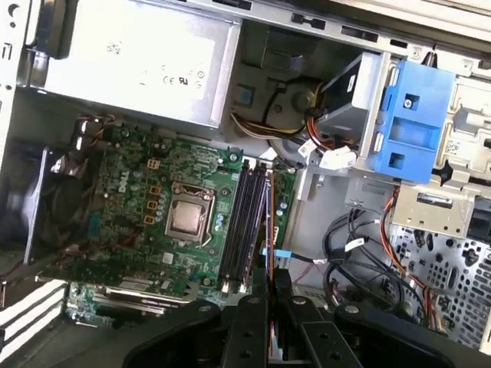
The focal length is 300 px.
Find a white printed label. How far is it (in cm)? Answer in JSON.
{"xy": [309, 146], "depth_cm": 34.3}
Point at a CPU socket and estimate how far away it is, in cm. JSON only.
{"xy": [192, 201], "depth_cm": 36.5}
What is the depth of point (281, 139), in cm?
37.7
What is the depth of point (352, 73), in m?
0.238
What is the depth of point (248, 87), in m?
0.370
